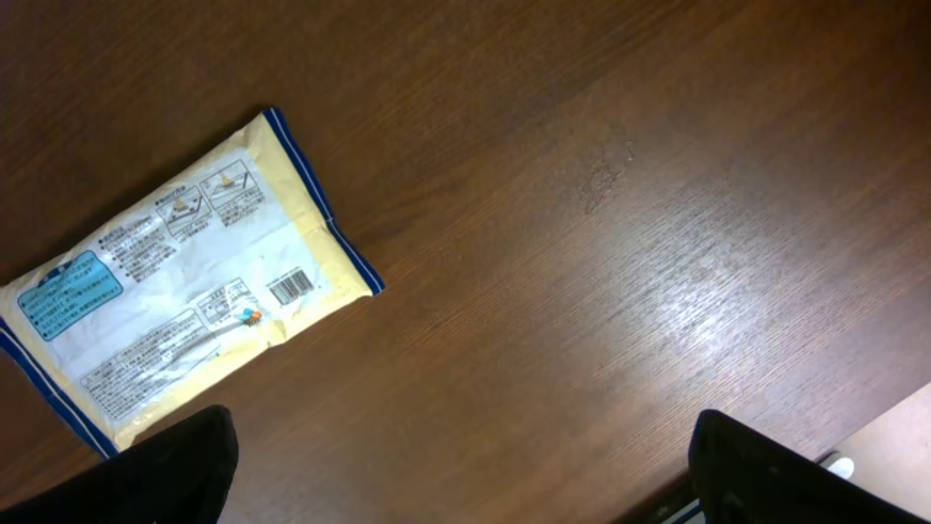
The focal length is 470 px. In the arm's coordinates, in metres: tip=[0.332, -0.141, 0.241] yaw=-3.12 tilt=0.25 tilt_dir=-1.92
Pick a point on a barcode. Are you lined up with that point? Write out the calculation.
Barcode: pixel (293, 286)
Going straight down, the gripper lands at: (430, 243)
Offset right in the image ≈ -0.092 m
Offset up in the image ≈ -0.023 m
Image right, in the arm's axes = (cos(yaw), sin(yaw)) = (cos(-3.12), sin(-3.12)) = (-1.000, -0.022)
Image up, in the arm's axes = (-sin(yaw), cos(yaw)) = (0.022, -1.000)
Move = offset right × image right + offset up × image up = -0.092 × (-1.000, -0.022) + (-0.023) × (0.022, -1.000) = (0.091, 0.025) m
Goal = tip + move = (0.332, -0.141) + (0.091, 0.025) = (0.423, -0.116) m
Length of the move = √(0.091² + 0.025²) = 0.094 m
Lined up (within 0.02 m)? 0.094 ≥ 0.02, so no
